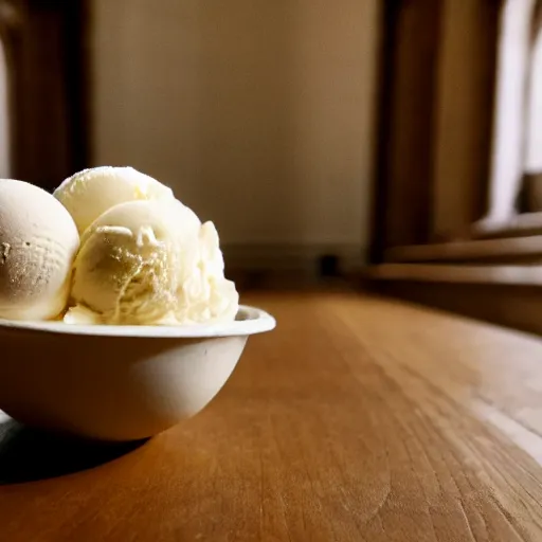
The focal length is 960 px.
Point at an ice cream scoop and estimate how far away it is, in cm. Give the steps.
Location: (149, 269)
Edges: (75, 267), (221, 269)
Apparent size = sqrt((221 - 75)**2 + (269 - 267)**2) = 146 px
Real size ~ 5.8 cm
Distance = focal length * real size / apparent size = 960 * 5.8 / 146 = 38.1 cm
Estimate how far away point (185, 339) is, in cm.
36.4
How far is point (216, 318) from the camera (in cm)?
40.6
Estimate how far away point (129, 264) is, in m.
0.378
